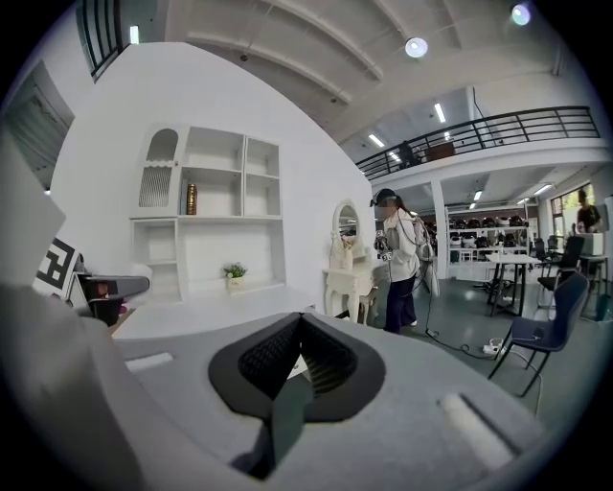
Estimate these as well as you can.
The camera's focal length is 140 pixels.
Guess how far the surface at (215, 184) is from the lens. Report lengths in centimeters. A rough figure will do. About 98 cm.
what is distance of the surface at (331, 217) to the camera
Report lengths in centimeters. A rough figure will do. About 169 cm.
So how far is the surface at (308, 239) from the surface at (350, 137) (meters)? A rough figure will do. About 4.60 m.
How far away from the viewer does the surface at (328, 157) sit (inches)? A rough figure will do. About 66 in.
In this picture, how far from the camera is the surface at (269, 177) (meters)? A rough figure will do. About 1.01 m.
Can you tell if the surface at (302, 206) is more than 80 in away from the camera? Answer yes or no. No.
